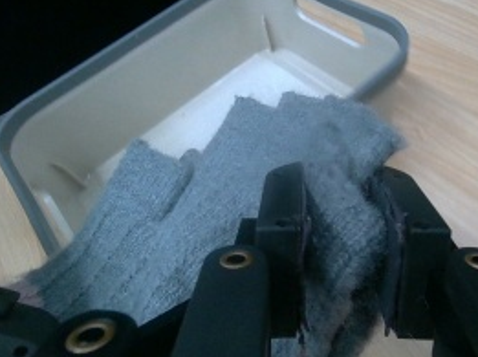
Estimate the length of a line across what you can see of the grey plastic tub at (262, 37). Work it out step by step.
Real size ~ 27.5 cm
Opposite edges: (8, 178), (357, 5)
Size in pixels = sqrt((357 - 8)**2 + (178 - 5)**2) = 390 px
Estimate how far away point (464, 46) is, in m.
0.379
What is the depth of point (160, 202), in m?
0.135
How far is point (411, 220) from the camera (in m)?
0.076
